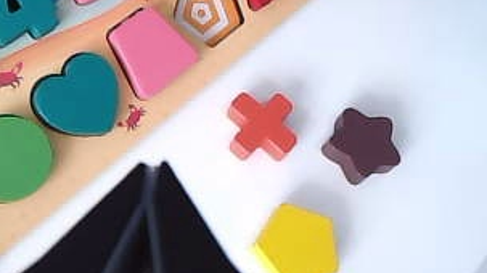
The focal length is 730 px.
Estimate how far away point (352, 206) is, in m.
0.325
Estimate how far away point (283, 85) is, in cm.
34.4
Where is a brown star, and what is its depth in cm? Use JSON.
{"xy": [359, 146], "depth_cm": 32.5}
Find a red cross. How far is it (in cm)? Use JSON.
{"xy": [262, 122], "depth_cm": 32.4}
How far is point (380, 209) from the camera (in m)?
0.326
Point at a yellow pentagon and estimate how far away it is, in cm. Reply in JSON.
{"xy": [294, 246], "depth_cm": 30.0}
